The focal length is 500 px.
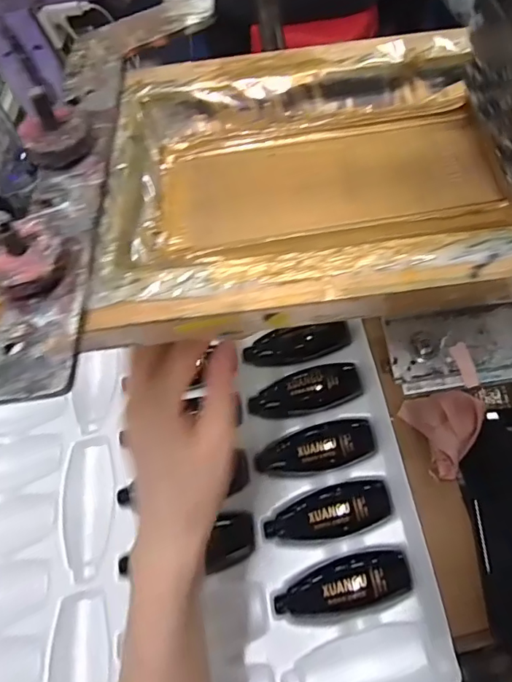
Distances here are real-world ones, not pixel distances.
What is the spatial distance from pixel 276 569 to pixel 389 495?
0.351ft

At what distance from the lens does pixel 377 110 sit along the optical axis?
0.25 metres

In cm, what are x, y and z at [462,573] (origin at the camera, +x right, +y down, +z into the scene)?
(16.8, 17.9, 42.4)

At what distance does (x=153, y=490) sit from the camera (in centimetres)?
30.2

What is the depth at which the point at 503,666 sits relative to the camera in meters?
0.47

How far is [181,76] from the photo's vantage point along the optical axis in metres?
0.26

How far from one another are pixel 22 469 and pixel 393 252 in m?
0.44

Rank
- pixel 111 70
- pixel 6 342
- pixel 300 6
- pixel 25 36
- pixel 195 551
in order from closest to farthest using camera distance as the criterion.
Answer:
pixel 6 342 < pixel 111 70 < pixel 195 551 < pixel 25 36 < pixel 300 6

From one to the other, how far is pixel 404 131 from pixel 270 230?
0.09 metres

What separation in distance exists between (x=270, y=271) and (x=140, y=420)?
13.6cm

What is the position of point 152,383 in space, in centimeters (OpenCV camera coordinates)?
(-5.5, 2.0, 30.3)

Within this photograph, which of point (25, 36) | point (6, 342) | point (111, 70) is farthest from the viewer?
point (25, 36)

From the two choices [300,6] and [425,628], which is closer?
[425,628]

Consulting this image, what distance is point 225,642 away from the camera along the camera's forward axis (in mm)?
437

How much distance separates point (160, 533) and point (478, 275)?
218mm

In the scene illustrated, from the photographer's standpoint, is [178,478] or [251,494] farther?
[251,494]

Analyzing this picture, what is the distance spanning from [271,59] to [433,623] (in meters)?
0.41

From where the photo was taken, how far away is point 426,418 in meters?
0.45

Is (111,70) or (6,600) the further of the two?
(6,600)

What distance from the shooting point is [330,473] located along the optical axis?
455 millimetres

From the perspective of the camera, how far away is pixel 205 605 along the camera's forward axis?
445mm

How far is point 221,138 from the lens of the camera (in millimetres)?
270

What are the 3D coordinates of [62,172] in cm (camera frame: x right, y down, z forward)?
(-8.9, -8.1, 23.9)
